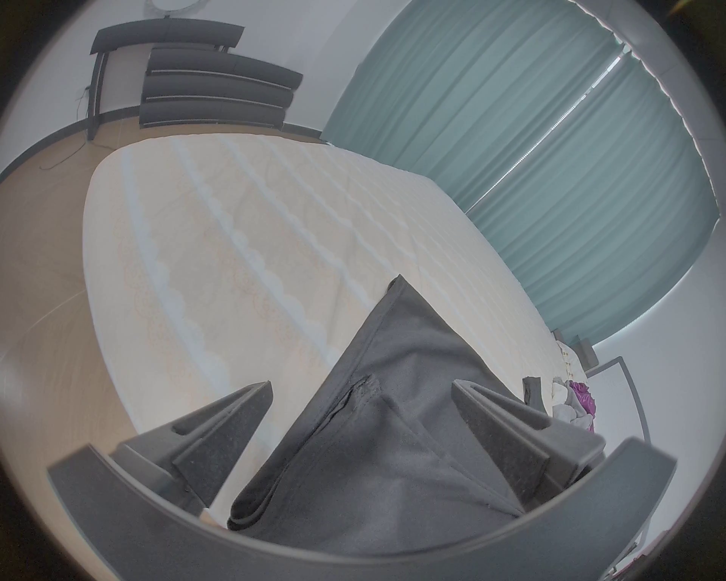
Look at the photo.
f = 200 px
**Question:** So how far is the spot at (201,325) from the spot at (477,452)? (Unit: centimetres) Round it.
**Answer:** Going straight from the spot at (201,325) to the spot at (477,452) covers 31 centimetres.

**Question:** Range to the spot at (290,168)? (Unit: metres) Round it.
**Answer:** From where the picture was taken, the spot at (290,168) is about 0.28 metres away.

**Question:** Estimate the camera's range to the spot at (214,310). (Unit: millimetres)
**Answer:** The camera is separated from the spot at (214,310) by 124 millimetres.

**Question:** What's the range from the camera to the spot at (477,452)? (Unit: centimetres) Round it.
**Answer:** In this image, the depth of the spot at (477,452) is roughly 17 centimetres.

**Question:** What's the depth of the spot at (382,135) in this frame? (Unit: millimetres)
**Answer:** In this image, the depth of the spot at (382,135) is roughly 1480 millimetres.

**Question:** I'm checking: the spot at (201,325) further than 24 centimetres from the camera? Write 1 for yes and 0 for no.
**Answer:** 0

